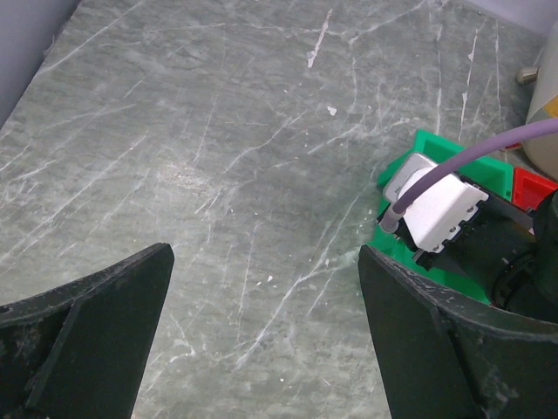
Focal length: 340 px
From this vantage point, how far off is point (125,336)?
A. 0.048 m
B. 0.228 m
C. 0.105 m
C
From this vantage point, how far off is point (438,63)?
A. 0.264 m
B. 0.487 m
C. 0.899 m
B
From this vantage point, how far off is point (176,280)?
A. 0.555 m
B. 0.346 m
B
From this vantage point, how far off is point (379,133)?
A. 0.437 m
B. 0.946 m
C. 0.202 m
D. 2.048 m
A
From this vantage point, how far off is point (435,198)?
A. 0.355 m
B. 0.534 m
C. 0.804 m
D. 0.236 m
D
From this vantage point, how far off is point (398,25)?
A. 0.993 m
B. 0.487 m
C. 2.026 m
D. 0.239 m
B
